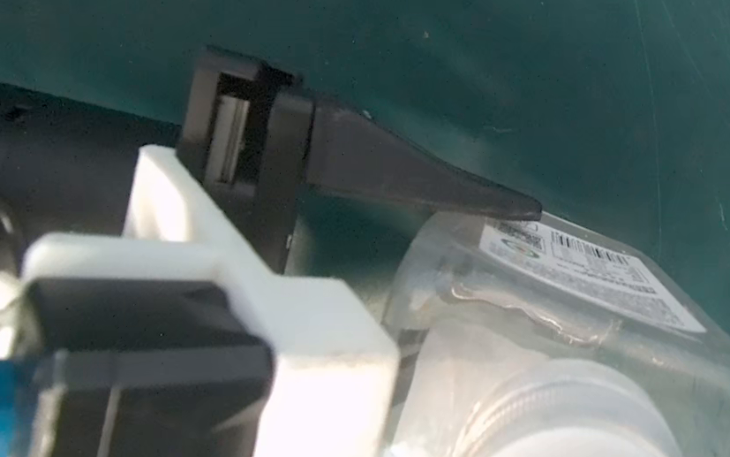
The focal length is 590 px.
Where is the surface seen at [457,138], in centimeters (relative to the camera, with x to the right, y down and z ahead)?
(4.0, -3.6, 24.9)

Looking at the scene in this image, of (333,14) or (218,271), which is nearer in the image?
(218,271)

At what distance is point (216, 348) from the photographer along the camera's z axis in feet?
0.318

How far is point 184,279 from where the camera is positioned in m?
0.115

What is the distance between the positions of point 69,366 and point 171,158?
0.073 metres

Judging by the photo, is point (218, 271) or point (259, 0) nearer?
point (218, 271)

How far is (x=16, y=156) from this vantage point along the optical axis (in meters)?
0.180

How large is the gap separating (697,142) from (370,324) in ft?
0.610

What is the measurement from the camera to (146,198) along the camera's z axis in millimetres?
154

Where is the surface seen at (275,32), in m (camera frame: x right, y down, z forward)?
(-0.032, -0.075, 0.260)

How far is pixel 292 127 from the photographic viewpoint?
16.3 centimetres

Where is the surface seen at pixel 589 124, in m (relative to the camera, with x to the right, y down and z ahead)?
(0.094, -0.042, 0.235)

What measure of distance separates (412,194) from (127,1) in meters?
0.161

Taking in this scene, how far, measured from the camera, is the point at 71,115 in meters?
0.188

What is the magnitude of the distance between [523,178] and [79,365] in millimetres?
188

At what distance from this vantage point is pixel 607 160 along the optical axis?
23.5cm

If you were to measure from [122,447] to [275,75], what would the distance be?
4.00 inches

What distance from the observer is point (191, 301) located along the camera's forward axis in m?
0.109

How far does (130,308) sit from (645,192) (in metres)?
0.202

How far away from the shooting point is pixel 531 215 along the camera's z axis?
0.603ft
